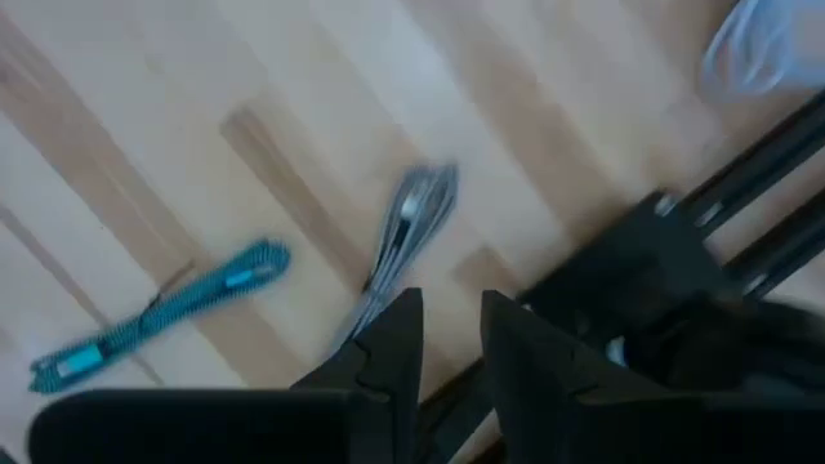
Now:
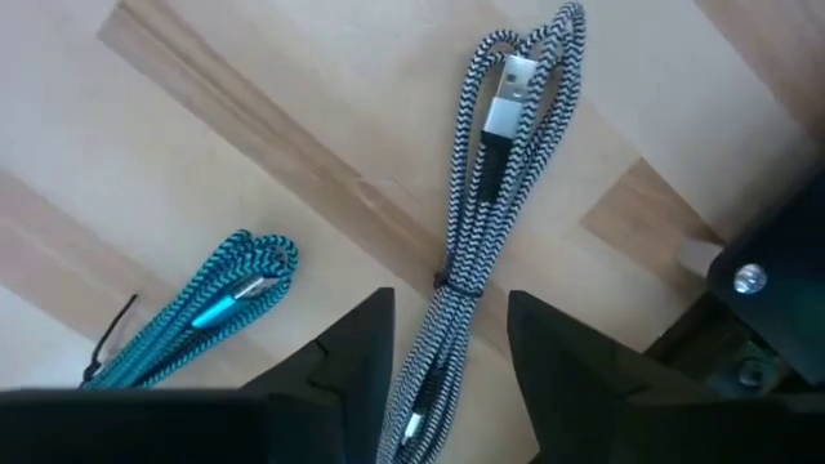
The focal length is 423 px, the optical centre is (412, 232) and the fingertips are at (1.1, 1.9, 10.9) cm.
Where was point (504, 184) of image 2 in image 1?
[405, 241]
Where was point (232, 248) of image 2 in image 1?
[259, 245]
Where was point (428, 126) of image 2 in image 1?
[373, 205]
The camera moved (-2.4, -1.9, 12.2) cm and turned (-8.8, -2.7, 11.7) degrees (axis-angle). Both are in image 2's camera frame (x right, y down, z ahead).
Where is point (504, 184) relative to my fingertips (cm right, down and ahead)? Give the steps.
Match in image 1: (405, 241)
Lens distortion: small
Without the rotation = (405, 241) rotated by (8.8, 2.7, -11.7) degrees = (420, 175)
Disparity in x = 420 - 504 = -84 px
Pixels from centre = 420 - 412 = 8 px
Depth = (focal length × move right - pixels from centre × move ahead) / disparity = (423 × (-2.4) - 8 × 12.2) / (-84) = (-1015.2 - 97.6) / (-84) = -1112.8 / (-84) = 13.2 cm
Right of the camera = (x - centre x) × depth / focal length = (504 - 412) × 13.2 / 423 = 2.9 cm
Down from the camera = (y - centre y) × depth / focal length = (184 - 232) × 13.2 / 423 = -1.5 cm
From the fingertips = (right, down, depth) - fingertips = (2.9, -1.5, 13.2) - (1.1, 1.9, 10.9) = (1.8, -3.4, 2.3) cm
Is that point where the fingertips would close? no
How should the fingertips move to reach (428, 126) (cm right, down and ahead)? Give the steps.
Match in image 1: (373, 205)
Lens distortion: small
Without the rotation = (373, 205) rotated by (8.8, 2.7, -11.7) degrees = (381, 146)
Disparity in x = 381 - 428 = -47 px
Pixels from centre = 381 - 412 = -31 px
Depth = (focal length × move right - pixels from centre × move ahead) / disparity = (423 × (-2.4) - (-31) × 12.2) / (-47) = (-1015.2 - (-378.2)) / (-47) = -637 / (-47) = 13.6 cm
Right of the camera = (x - centre x) × depth / focal length = (428 - 412) × 13.6 / 423 = 0.5 cm
Down from the camera = (y - centre y) × depth / focal length = (126 - 232) × 13.6 / 423 = -3.4 cm
From the fingertips = (right, down, depth) - fingertips = (0.5, -3.4, 13.6) - (1.1, 1.9, 10.9) = (-0.6, -5.3, 2.7) cm
Is that point where the fingertips would close? no
